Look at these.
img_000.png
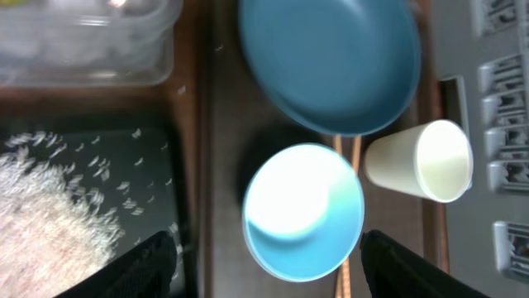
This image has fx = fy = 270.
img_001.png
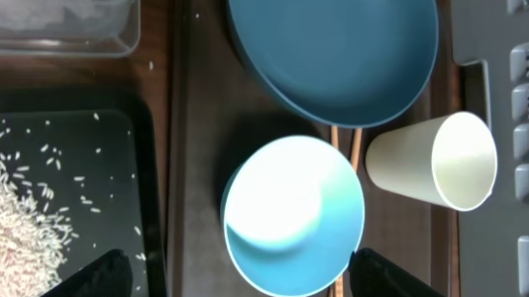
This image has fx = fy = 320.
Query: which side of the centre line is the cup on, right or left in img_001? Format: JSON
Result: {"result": "right"}
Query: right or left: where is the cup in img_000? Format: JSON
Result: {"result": "right"}
